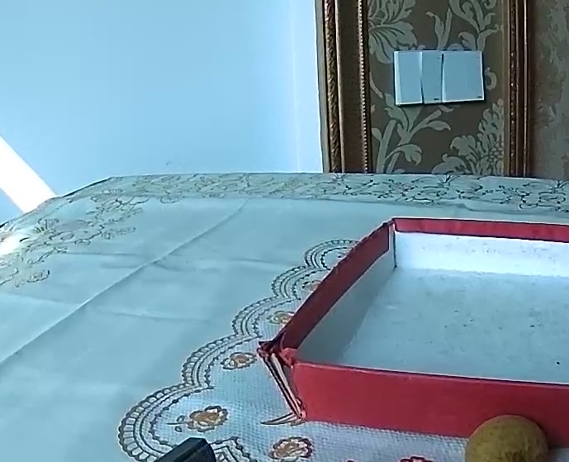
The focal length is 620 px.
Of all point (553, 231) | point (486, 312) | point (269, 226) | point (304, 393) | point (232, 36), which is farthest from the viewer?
point (232, 36)

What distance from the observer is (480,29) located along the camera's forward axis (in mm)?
1007

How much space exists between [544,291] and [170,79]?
2.326 ft

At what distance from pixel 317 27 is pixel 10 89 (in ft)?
1.552

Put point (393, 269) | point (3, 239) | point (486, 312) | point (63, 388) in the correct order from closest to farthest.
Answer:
point (63, 388)
point (486, 312)
point (393, 269)
point (3, 239)

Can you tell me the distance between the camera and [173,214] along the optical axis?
60.7cm

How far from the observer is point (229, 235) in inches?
20.72

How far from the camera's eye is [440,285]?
376mm

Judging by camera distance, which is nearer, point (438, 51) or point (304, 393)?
point (304, 393)

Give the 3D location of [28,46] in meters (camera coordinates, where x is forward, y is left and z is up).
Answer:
(0.845, 0.391, 0.278)

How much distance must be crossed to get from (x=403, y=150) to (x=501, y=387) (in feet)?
2.721

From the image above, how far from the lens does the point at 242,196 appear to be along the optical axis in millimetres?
652

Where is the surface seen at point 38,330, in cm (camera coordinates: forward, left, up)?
(37.9, 16.3, -6.0)

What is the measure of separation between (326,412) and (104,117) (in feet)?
2.505

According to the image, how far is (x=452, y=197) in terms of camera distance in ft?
1.936

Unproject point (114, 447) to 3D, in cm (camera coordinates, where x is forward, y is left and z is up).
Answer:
(25.3, 7.8, -9.2)

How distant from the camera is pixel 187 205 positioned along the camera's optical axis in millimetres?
638

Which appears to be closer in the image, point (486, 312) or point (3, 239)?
point (486, 312)

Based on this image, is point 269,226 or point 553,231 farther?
point 269,226

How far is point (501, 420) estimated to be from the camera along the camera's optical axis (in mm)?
204

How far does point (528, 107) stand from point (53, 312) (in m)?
0.954

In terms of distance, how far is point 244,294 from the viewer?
1.317ft

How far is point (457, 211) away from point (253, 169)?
0.497 m
